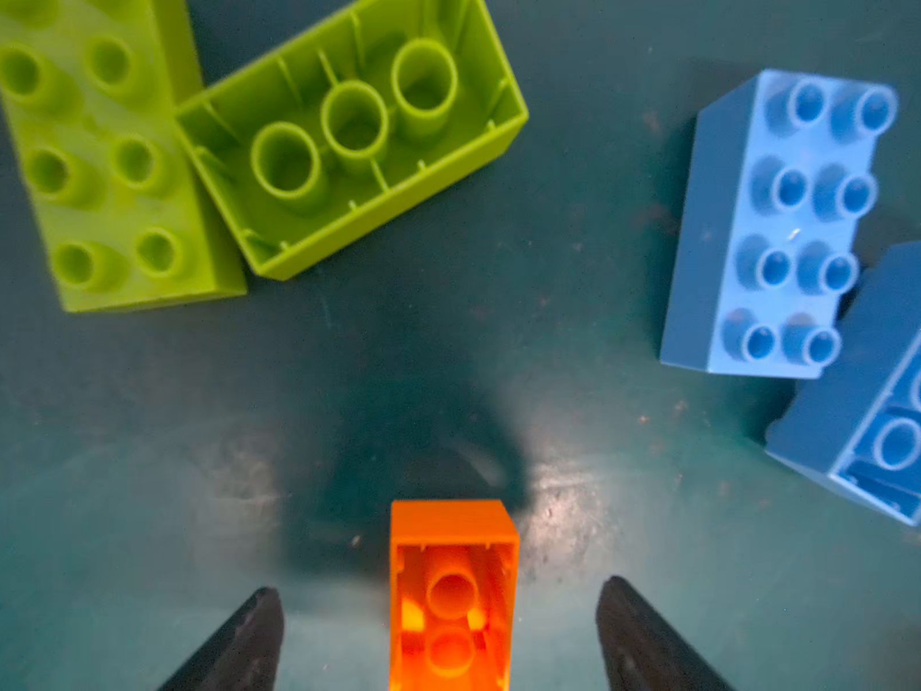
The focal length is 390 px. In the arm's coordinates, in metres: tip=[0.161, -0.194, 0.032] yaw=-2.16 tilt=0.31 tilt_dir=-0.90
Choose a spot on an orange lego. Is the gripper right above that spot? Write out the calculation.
Orange lego: pixel (453, 540)
Where the gripper would land: (429, 581)
Error right in the picture: about 0.006 m
Error up in the picture: about 0.010 m
Picture right, in the arm's axes = (cos(yaw), sin(yaw)) = (cos(-2.16), sin(-2.16)) = (-0.556, -0.831)
Picture up, in the arm's axes = (-sin(yaw), cos(yaw)) = (0.831, -0.556)
Move = error right * picture right + error up * picture up = 0.006 * (-0.556, -0.831) + 0.010 * (0.831, -0.556) = (0.005, -0.011) m
Target = tip + move = (0.161, -0.194) + (0.005, -0.011) = (0.166, -0.205) m
Length of the move = sqrt(0.005^2 + (-0.011)^2) = 0.012 m
Lined up (within 0.02 m)? 0.012 < 0.02, so yes
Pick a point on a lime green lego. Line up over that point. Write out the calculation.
Lime green lego: pixel (354, 156)
Where the gripper would land: (429, 581)
Error right in the picture: about -0.015 m
Error up in the picture: about 0.092 m
Picture right, in the arm's axes = (cos(yaw), sin(yaw)) = (cos(-2.16), sin(-2.16)) = (-0.556, -0.831)
Picture up, in the arm's axes = (-sin(yaw), cos(yaw)) = (0.831, -0.556)
Move = error right * picture right + error up * picture up = -0.015 * (-0.556, -0.831) + 0.092 * (0.831, -0.556) = (0.085, -0.039) m
Target = tip + move = (0.161, -0.194) + (0.085, -0.039) = (0.246, -0.233) m
Length of the move = sqrt(0.085^2 + (-0.039)^2) = 0.094 m
Already lined up (within 0.02 m)? 0.094 >= 0.02, so no
